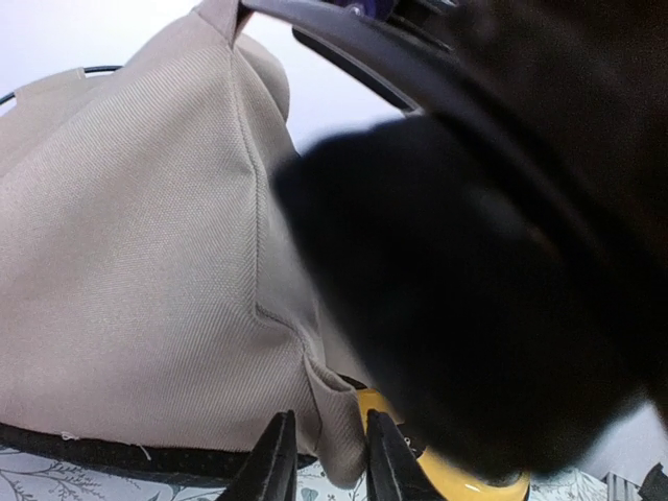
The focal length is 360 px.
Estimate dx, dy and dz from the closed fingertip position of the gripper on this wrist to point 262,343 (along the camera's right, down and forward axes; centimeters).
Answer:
(-2.3, -1.9, 2.2)

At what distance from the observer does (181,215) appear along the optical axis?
12.4 centimetres

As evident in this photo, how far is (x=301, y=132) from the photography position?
25.37 inches

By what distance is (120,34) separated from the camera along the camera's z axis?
36.9 centimetres

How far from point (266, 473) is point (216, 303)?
0.07m

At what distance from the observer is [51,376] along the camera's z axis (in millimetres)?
138

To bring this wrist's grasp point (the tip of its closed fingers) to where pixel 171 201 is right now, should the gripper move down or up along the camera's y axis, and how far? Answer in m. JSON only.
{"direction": "up", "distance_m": 0.068}

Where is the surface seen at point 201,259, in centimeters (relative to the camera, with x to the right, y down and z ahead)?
(-4.6, 0.5, 12.2)

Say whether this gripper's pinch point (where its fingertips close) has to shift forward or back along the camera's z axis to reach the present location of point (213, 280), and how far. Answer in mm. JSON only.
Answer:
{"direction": "forward", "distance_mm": 27}

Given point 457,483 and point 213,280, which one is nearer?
point 213,280

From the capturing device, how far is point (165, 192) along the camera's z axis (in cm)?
12.3

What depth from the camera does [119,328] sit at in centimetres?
13.0

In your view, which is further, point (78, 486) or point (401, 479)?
point (78, 486)

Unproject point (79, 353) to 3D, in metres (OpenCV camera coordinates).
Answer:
(-0.119, 0.051, 0.135)

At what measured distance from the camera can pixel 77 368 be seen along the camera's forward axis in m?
0.14

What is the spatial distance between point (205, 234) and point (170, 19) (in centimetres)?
46.7

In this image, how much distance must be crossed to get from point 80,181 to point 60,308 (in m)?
0.06

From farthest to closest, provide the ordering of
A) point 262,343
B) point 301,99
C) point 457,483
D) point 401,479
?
point 301,99 → point 457,483 → point 262,343 → point 401,479

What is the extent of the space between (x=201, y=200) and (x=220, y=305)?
0.124 ft

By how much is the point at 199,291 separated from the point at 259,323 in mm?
26

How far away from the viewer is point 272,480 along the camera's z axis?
61 millimetres

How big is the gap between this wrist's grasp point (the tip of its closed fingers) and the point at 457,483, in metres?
0.36

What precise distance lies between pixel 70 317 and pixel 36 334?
0.03 meters

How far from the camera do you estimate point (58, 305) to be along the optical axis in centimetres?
13.3

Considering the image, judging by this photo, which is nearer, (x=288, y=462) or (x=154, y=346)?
(x=288, y=462)

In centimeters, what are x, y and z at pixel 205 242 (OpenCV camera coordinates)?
(-4.5, -0.1, 12.2)

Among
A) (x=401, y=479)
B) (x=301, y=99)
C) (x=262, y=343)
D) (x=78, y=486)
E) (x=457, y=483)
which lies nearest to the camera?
(x=401, y=479)
